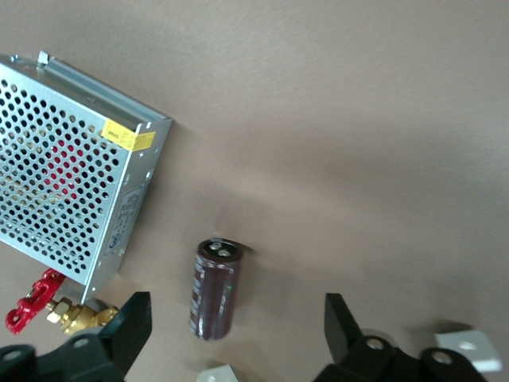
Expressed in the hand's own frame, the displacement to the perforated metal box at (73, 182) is 0.095 m to the left, 0.068 m up and 0.018 m forward.
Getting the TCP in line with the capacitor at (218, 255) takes 0.014 m to the left and 0.021 m up.
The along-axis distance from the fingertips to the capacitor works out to 0.032 m.
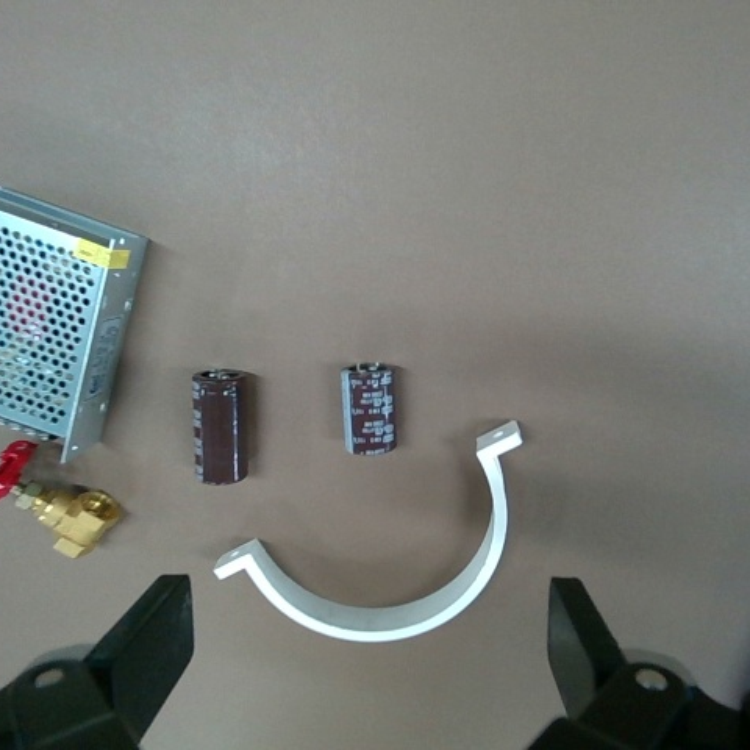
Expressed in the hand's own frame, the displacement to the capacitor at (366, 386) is 0.012 m to the left, 0.045 m up and 0.168 m forward.
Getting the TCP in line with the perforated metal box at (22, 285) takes 0.191 m to the left and 0.099 m up.
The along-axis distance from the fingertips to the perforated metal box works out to 0.158 m.
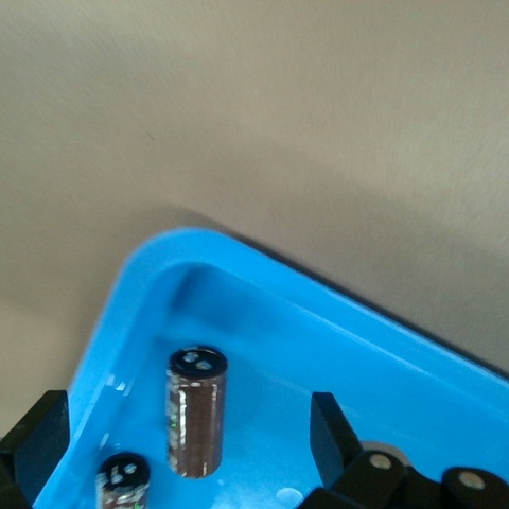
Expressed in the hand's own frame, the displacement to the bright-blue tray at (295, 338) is 0.050 m to the right, 0.018 m up and 0.045 m forward.
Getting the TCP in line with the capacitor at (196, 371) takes 0.001 m to the right and 0.006 m up.
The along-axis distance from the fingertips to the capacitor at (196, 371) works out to 0.033 m.
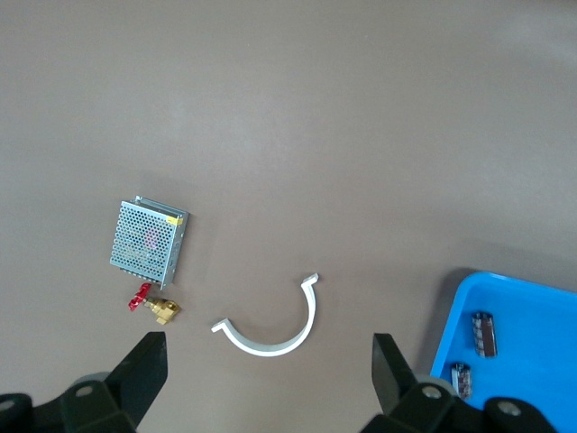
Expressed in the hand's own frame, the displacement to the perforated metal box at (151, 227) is 0.215 m to the left, 0.016 m up and 0.395 m forward.
